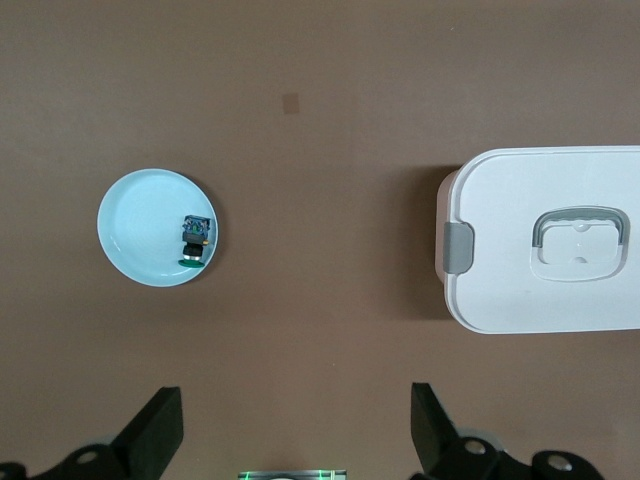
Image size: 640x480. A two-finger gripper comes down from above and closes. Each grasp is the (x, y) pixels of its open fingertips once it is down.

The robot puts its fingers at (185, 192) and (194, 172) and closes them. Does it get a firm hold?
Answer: Yes

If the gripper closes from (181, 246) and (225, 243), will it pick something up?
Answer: Yes

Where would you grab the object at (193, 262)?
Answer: [[176, 226], [230, 219]]

